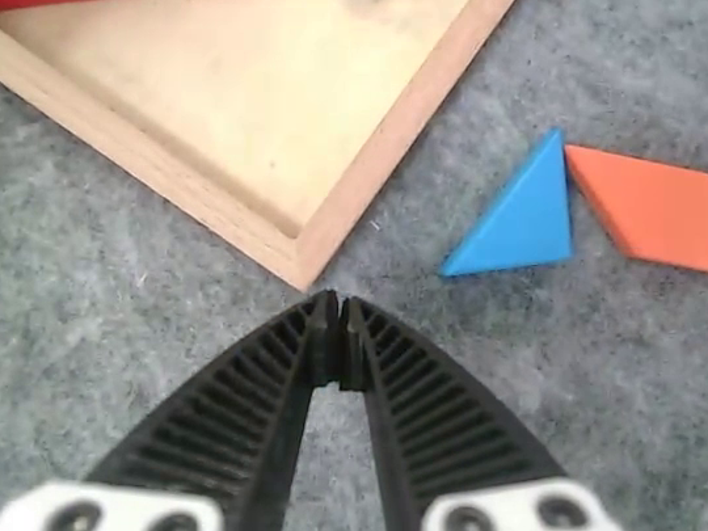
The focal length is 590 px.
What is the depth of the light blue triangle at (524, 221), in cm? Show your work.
Actual size ≈ 2.5 cm
Edges: (495, 198), (570, 257)
Size in the image = sqrt((570 - 495)^2 + (257 - 198)^2) = 95 px
Depth = focal length * actual size / size in the image = 590 * 2.5 / 95 = 15.5 cm
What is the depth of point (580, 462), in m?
0.16
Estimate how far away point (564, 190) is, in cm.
15.6
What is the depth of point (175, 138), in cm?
15.7
